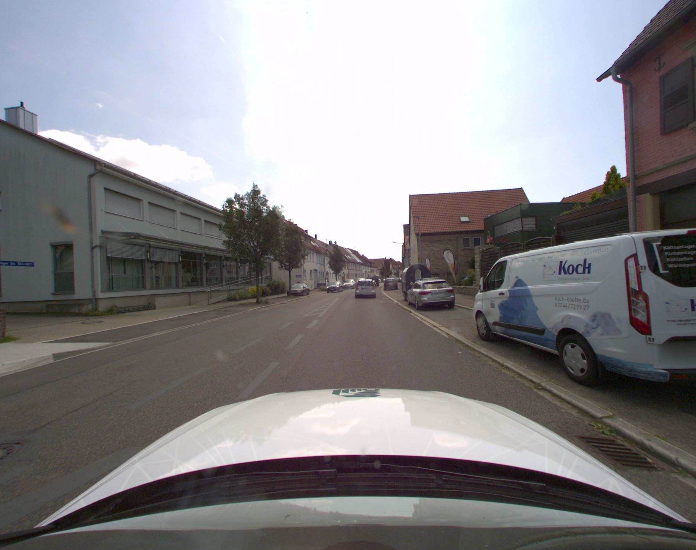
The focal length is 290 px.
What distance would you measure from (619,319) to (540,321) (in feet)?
4.50

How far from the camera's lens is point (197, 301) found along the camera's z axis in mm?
22854

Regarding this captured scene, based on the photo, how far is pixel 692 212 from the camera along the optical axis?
718 cm

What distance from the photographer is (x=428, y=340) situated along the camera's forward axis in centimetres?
702

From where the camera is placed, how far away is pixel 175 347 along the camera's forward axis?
768 cm

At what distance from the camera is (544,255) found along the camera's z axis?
4.69m

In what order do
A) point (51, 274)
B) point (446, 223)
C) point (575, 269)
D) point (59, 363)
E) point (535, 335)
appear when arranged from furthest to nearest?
1. point (446, 223)
2. point (51, 274)
3. point (59, 363)
4. point (535, 335)
5. point (575, 269)

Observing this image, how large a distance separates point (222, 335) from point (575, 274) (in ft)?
28.7

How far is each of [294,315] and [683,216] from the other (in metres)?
13.0

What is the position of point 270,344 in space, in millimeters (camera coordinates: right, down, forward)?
(-1880, 1673, 7033)

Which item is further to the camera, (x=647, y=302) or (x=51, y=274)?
(x=51, y=274)

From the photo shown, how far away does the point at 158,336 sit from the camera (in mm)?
9671

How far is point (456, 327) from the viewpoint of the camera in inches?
339

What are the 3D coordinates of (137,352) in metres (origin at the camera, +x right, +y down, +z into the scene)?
(-5.24, 1.92, 7.30)

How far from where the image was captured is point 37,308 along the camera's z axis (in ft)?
53.2

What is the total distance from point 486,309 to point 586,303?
2.90 m

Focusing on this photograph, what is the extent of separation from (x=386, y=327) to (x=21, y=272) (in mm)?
20498

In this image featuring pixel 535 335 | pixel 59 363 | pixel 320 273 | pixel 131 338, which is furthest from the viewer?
pixel 320 273

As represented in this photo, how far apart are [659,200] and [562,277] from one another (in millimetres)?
7016

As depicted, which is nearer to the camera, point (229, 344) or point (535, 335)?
point (535, 335)

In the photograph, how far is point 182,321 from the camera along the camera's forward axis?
13.3 meters

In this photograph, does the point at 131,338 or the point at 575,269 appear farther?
the point at 131,338

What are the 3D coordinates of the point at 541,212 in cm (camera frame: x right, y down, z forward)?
(1710, -546, 2544)
